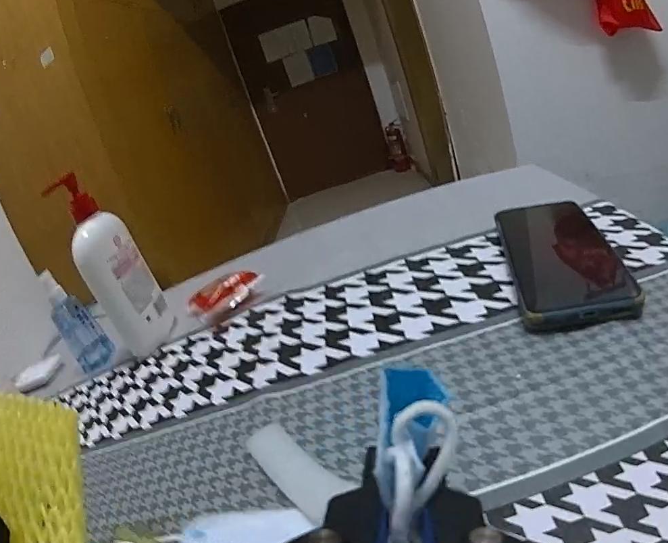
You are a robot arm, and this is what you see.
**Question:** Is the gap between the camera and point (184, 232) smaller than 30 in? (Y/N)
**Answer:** N

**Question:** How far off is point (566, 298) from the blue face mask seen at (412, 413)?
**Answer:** About 6.6 in

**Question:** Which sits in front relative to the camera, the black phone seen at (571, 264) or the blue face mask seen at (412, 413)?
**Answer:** The blue face mask

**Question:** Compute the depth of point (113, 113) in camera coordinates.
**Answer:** About 53.9 in

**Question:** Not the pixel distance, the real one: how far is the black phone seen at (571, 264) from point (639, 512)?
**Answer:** About 6.8 in

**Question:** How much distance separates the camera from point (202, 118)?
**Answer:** About 91.8 in

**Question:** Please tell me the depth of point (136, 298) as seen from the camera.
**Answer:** About 14.7 in

